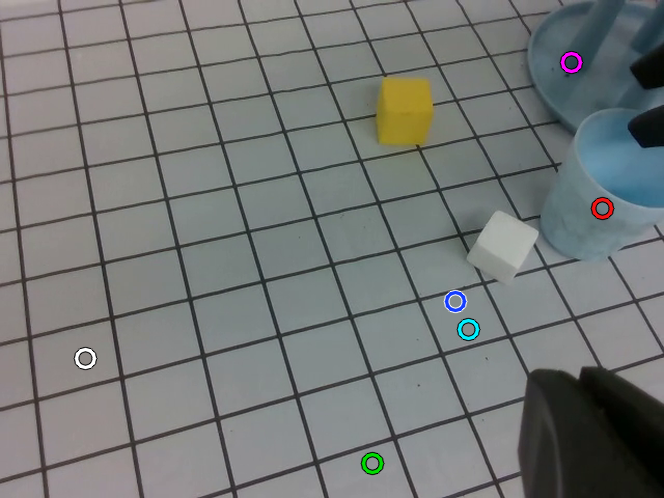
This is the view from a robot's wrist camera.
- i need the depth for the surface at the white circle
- around 0.394 m
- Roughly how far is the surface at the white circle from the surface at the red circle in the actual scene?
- around 0.339 m
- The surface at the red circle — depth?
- around 0.408 m
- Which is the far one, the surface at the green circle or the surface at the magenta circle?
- the surface at the magenta circle
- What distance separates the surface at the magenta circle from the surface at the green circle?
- around 0.406 m
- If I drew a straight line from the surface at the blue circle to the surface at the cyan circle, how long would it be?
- around 0.022 m
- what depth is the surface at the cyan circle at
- around 0.432 m
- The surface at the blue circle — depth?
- around 0.442 m
